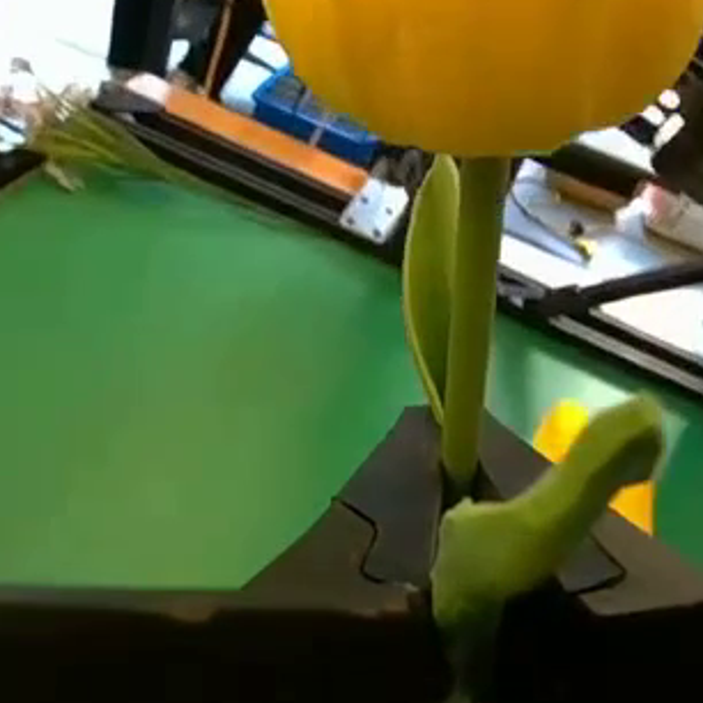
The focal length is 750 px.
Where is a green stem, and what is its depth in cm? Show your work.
Position in the image: (483, 171)
Edges: (450, 482), (486, 160)
Apparent span = √((486 - 450)² + (482 - 160)²) = 324 px
True span ≈ 3.7 cm
Distance from the camera = focal length × true span / apparent span = 750 × 3.7 / 324 = 8.6 cm
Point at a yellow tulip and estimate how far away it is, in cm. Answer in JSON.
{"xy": [490, 14], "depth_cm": 7.0}
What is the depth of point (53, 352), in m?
0.532
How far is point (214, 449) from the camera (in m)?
0.519
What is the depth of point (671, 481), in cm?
66.9
